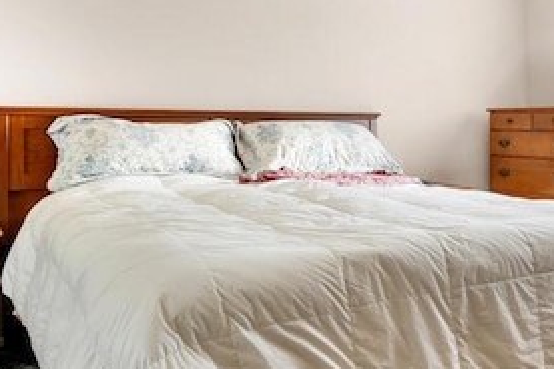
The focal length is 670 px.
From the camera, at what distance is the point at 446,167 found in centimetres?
447

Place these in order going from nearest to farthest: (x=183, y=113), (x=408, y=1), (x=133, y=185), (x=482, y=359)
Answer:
1. (x=482, y=359)
2. (x=133, y=185)
3. (x=183, y=113)
4. (x=408, y=1)

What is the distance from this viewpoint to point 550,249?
6.00ft

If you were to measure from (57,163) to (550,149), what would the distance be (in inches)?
106

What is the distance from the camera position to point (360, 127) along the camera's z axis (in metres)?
3.75

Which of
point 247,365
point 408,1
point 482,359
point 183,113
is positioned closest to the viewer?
point 247,365

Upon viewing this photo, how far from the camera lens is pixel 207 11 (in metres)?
3.69

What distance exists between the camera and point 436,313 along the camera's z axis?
1661 mm

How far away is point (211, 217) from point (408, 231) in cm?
65

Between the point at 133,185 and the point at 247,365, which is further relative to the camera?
the point at 133,185

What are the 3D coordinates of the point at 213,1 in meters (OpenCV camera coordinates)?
(-0.33, -1.00, 3.70)

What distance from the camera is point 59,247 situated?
223 centimetres

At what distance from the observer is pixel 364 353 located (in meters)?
1.57

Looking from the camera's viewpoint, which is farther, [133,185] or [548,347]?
[133,185]

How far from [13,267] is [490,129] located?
3005 mm

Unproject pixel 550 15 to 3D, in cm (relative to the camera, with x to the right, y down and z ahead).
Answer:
(194, -121, 444)

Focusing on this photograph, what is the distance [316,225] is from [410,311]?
46cm

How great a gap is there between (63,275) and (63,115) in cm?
147

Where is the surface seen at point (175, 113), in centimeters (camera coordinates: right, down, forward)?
(-50, -37, 356)

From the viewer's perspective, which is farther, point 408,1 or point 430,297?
point 408,1

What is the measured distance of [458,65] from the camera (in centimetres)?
446

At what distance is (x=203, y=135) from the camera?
3.36 m

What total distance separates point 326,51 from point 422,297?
259 cm
